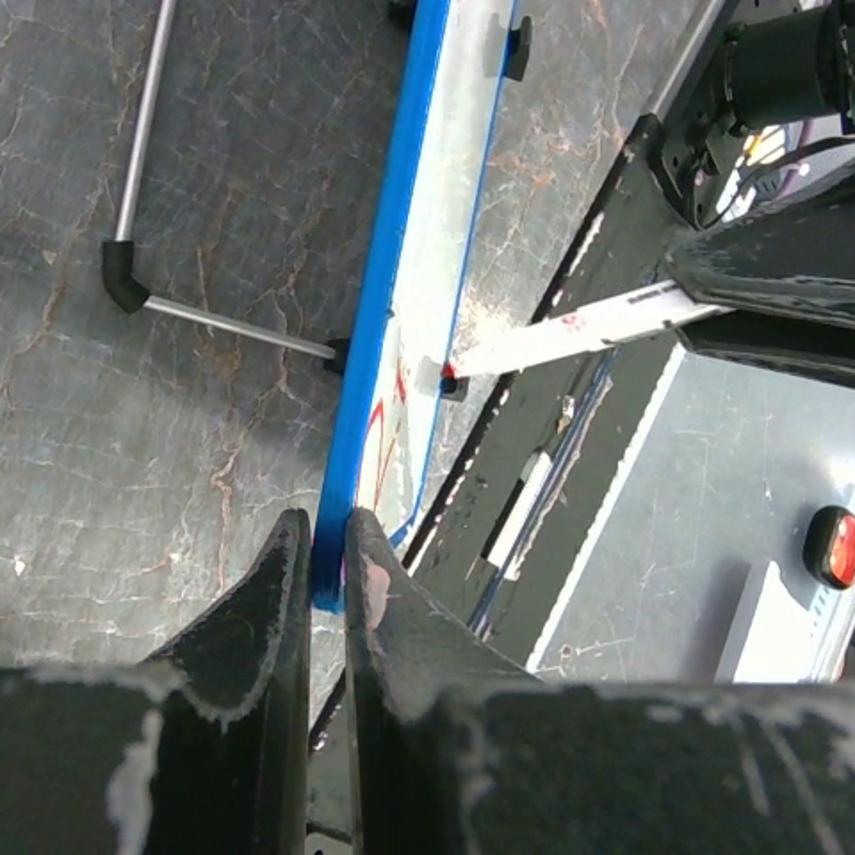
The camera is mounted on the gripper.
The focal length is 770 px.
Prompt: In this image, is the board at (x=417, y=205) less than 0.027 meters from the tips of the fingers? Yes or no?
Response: No

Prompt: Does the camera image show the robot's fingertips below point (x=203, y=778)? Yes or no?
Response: No

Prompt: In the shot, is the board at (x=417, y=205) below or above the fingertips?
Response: Above

